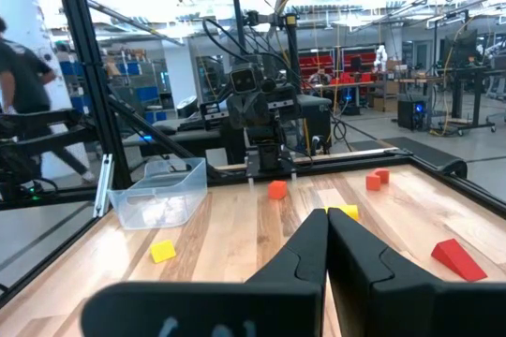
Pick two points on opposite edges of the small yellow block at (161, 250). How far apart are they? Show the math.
Real size ≈ 3.2 cm
Edge pixels: (152, 254), (173, 247)
Size in pixels = sqrt((173 - 152)^2 + (254 - 247)^2) = 22 px
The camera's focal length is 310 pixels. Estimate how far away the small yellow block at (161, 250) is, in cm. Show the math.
Depth = focal length * real size / size in pixels = 310 * 3.2 / 22 = 45.1 cm
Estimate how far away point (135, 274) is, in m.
0.426
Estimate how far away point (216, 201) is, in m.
0.659
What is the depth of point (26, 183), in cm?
74.2
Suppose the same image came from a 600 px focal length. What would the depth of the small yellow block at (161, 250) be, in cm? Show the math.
Depth = focal length * real size / size in pixels = 600 * 3.2 / 22 = 87.3 cm
